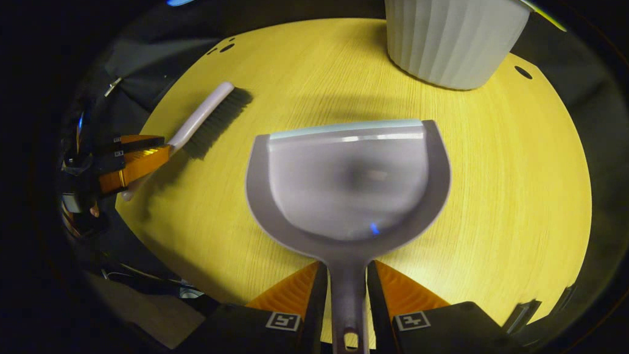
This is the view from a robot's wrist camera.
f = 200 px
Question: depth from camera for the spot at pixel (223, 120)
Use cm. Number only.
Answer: 31.2

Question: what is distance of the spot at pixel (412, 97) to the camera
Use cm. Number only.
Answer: 25.2

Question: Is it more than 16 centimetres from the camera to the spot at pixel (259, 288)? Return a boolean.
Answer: true

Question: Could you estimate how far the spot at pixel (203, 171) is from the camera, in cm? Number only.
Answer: 30.0

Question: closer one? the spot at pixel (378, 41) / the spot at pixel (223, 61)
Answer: spot at pixel (378, 41)

